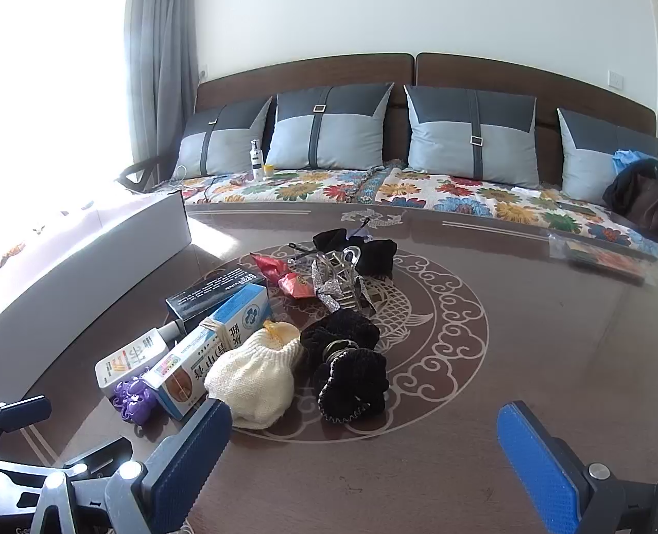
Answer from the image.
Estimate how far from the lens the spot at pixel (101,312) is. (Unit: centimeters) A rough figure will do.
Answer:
36 centimeters
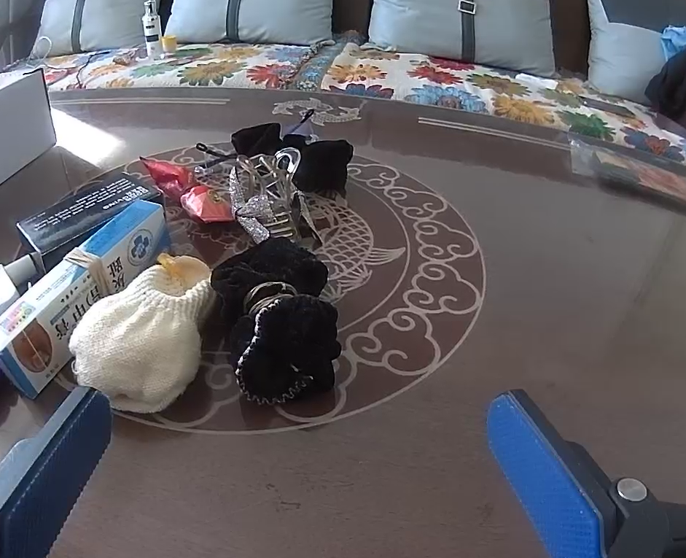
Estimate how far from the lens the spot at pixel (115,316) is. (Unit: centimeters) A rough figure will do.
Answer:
19 centimeters
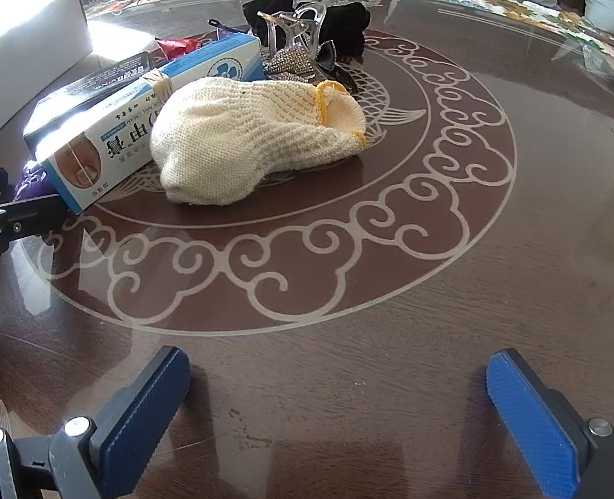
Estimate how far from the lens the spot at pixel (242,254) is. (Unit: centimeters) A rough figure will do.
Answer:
14 centimeters
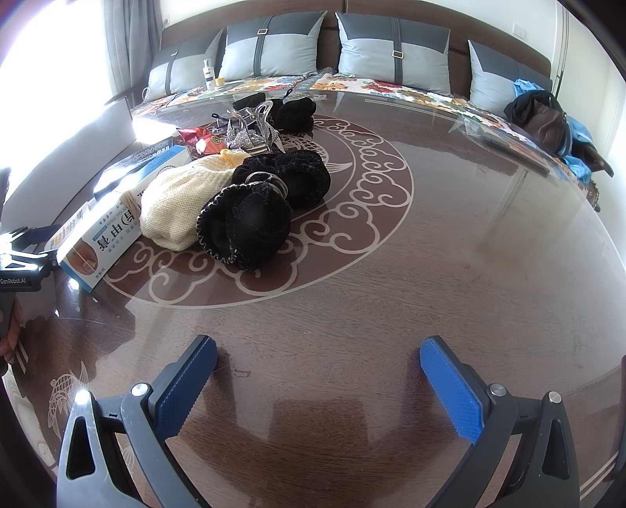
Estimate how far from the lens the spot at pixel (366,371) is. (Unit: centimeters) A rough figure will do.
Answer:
11 centimeters
